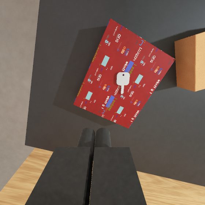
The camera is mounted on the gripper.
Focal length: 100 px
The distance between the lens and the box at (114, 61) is 8 inches.
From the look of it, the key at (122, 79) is 9 inches from the camera.
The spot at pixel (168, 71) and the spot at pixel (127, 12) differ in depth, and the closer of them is the spot at pixel (127, 12).
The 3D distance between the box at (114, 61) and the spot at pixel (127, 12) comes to 4 inches.
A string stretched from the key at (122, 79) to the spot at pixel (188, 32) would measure 7 inches.
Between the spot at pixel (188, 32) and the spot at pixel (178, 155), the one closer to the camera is the spot at pixel (188, 32).
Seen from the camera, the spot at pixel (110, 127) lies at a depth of 12 inches.
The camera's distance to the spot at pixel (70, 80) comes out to 10 inches.
